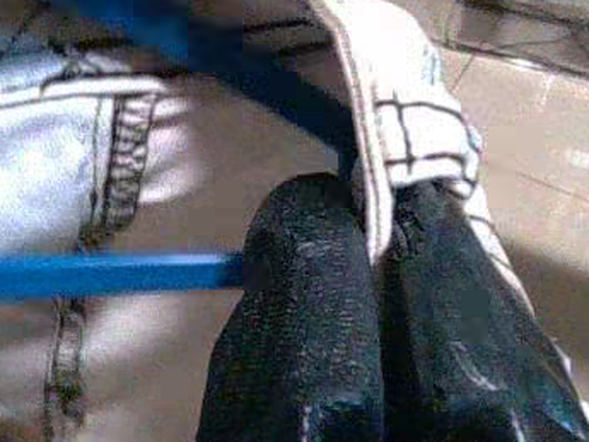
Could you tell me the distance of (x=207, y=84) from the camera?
12.1 cm

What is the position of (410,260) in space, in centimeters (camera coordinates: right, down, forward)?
(1.2, 0.4, 7.4)

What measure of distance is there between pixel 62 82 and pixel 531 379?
0.094m

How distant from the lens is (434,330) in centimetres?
6.6

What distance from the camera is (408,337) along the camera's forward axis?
0.222 ft

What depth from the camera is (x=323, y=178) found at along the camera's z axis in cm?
8.6

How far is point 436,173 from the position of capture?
8.6 centimetres

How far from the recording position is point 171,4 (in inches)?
4.44

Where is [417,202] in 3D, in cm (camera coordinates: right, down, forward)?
(1.4, -0.2, 8.2)

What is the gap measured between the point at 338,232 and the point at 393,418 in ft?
0.064

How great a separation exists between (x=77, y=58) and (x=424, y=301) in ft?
0.269

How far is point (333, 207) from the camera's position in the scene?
8.0 centimetres

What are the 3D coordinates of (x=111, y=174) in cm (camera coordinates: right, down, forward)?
(-3.3, -0.8, 12.4)

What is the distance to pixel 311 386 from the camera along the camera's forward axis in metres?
0.060

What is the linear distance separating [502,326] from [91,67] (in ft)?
0.284

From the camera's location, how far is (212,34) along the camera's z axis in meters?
0.113

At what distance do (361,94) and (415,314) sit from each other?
0.031 meters

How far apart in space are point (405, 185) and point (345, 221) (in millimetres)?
11
